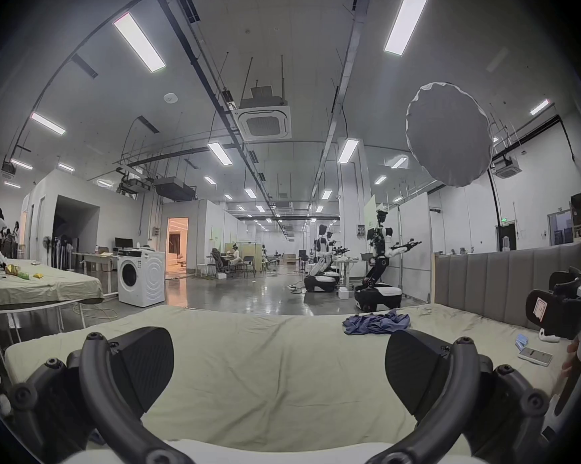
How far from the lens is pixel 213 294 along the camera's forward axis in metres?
3.815

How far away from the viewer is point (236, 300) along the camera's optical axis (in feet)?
11.375

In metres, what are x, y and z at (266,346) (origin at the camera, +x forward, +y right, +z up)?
(0.656, -0.092, -0.452)

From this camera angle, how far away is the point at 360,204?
652.1cm

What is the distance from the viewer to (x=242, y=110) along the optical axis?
2.866 m

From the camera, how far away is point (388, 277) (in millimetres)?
3934

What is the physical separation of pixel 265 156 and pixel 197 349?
8.255 meters

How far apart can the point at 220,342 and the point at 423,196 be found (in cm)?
328.8

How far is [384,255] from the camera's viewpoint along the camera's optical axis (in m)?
2.653

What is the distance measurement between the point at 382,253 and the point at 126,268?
3913mm

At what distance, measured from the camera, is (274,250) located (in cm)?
810.9

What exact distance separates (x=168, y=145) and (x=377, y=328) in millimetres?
8520

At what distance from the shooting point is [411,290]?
294.6cm

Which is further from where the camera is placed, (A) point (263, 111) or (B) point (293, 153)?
(B) point (293, 153)

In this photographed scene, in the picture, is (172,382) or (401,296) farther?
(401,296)

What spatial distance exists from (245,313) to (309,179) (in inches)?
281.95

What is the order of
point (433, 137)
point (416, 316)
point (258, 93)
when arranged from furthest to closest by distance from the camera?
point (258, 93) > point (433, 137) > point (416, 316)

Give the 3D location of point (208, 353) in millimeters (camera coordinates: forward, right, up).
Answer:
(545, -290, -434)

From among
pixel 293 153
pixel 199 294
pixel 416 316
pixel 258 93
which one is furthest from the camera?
pixel 293 153

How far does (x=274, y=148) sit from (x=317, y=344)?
7795 millimetres

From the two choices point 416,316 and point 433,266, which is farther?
point 433,266

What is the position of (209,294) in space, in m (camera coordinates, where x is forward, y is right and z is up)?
(3.810, -1.785, -1.376)

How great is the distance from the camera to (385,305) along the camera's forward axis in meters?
2.443
